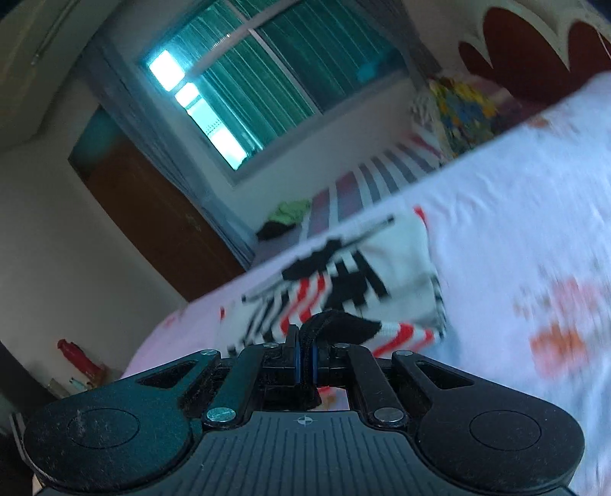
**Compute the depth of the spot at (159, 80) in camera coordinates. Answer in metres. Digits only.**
1.677

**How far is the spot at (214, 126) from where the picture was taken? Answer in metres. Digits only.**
1.886

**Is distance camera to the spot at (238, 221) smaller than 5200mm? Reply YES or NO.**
YES

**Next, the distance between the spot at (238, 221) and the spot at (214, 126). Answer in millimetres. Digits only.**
769

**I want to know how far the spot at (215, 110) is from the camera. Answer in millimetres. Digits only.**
1818

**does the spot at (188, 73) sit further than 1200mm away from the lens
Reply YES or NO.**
YES

